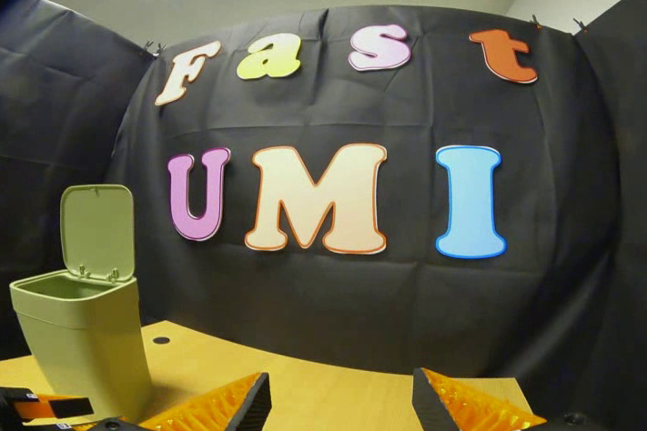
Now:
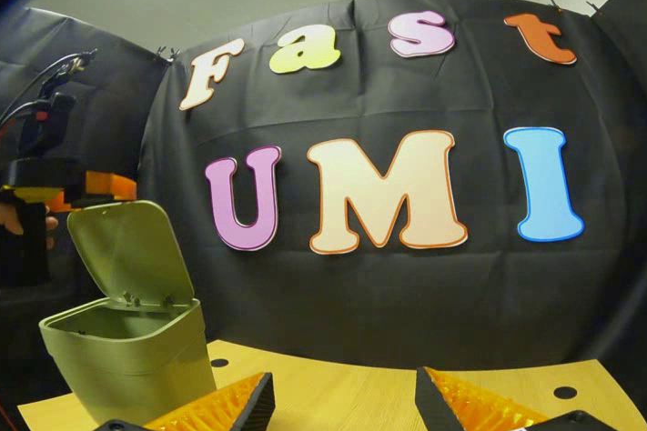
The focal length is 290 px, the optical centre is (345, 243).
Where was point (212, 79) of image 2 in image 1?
[186, 78]
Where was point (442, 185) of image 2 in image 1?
[368, 196]
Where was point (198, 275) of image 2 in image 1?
[150, 258]
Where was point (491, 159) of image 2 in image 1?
[421, 175]
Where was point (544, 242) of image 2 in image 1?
[462, 258]
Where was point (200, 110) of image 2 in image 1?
[172, 107]
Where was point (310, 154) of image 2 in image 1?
[255, 158]
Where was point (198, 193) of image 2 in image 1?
[160, 183]
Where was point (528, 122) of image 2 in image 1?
[465, 140]
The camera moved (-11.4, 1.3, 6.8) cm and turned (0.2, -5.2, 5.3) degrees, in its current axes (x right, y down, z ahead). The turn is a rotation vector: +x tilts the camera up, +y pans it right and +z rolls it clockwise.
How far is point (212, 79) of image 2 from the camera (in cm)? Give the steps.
Same point in image 1: (186, 78)
Lens distortion: too large to triangulate
Depth ≈ 82.9 cm
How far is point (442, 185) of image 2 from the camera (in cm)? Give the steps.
Same point in image 1: (368, 196)
Lens distortion: too large to triangulate
Depth ≈ 62.0 cm
